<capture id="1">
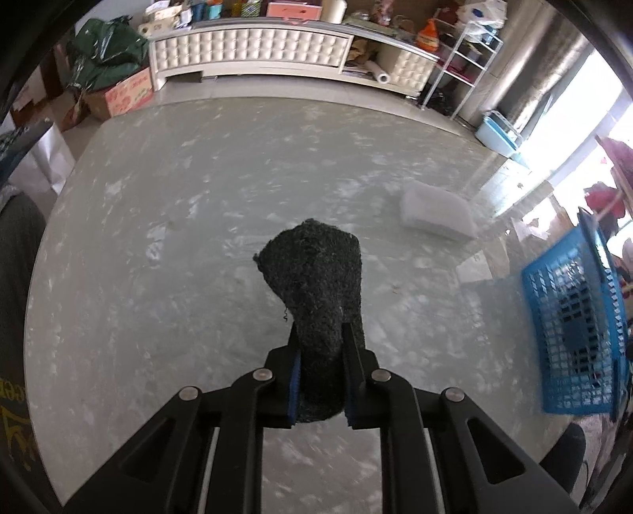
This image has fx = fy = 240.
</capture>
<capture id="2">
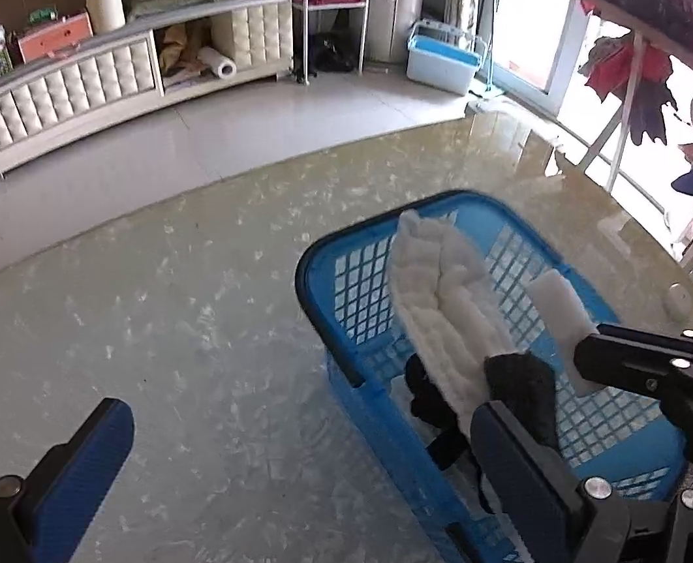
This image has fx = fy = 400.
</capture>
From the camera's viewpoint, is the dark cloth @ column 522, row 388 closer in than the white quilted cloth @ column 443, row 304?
yes
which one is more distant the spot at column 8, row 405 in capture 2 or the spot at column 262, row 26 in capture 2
the spot at column 262, row 26 in capture 2
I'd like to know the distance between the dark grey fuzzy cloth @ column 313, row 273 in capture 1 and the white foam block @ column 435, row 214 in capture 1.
16.1 centimeters
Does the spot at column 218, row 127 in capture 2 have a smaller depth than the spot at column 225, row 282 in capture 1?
no
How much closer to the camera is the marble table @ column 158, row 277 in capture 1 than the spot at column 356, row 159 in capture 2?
35.1 centimeters
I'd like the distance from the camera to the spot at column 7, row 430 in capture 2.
23.4 centimeters
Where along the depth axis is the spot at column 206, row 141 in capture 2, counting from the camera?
118.3 centimeters
